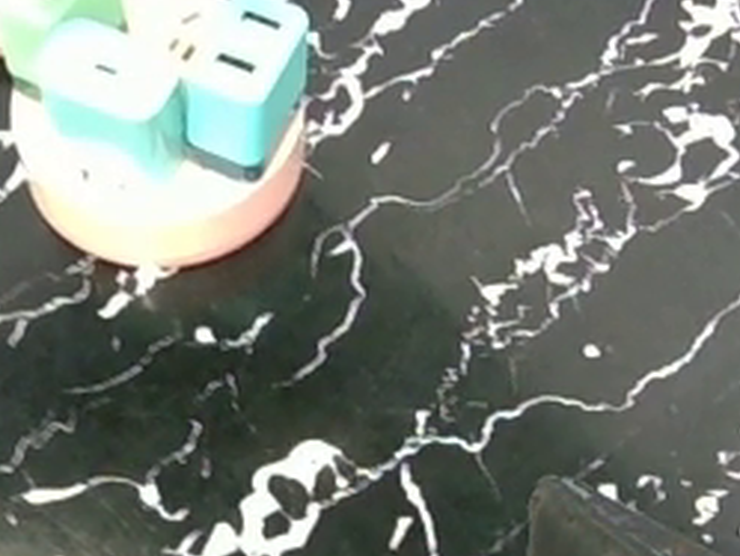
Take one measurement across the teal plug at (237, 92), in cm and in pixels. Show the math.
Actual size ≈ 5.3 cm
Endpoints: (208, 162), (277, 1)
Apparent size = √((277 − 208)² + (162 − 1)²) = 175 px
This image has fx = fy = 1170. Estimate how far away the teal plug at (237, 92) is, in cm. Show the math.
Depth = focal length × actual size / apparent size = 1170 × 5.3 / 175 = 35.4 cm
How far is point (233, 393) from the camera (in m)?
0.379
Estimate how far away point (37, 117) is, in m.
0.392
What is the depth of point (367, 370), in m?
0.380
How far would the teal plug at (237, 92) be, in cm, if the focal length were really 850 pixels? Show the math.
Depth = focal length × actual size / apparent size = 850 × 5.3 / 175 = 25.7 cm
